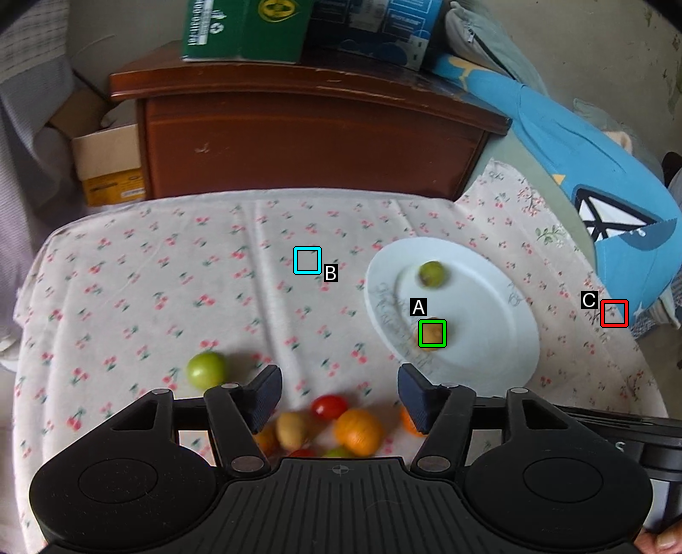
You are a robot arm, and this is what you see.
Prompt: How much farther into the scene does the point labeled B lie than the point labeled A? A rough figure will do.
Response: 0.05 m

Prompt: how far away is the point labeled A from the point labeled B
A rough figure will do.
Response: 0.14 m

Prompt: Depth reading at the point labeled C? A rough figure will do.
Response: 0.26 m

